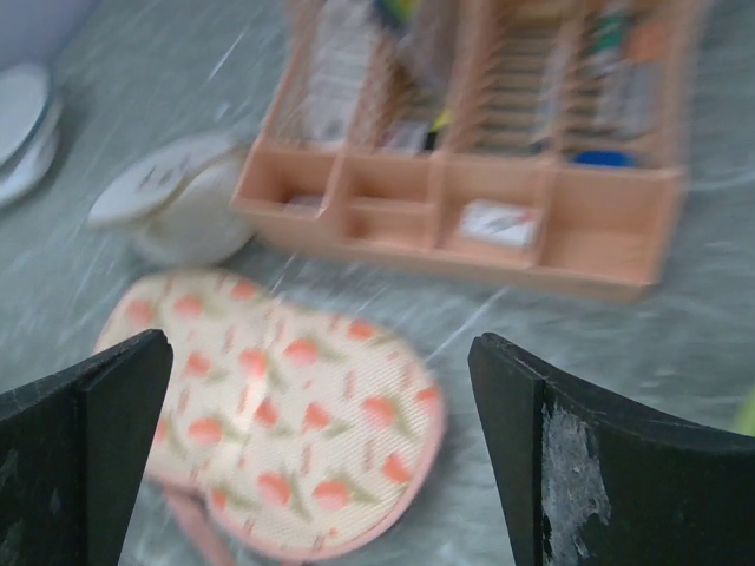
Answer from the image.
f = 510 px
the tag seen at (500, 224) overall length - 2 in
